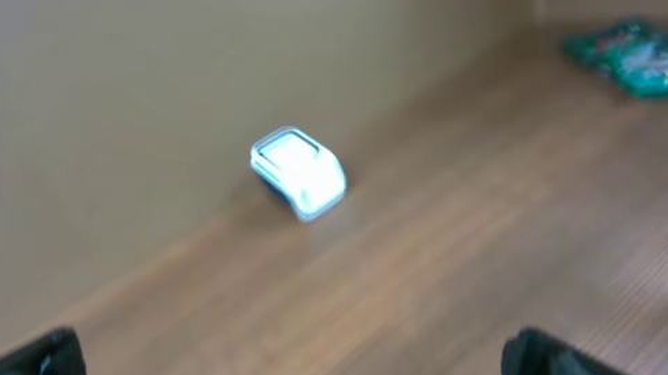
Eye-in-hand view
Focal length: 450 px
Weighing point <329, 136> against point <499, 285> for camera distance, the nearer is point <499, 285>.
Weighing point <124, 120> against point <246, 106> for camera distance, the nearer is point <124, 120>.
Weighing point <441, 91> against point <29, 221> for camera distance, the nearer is point <29, 221>.
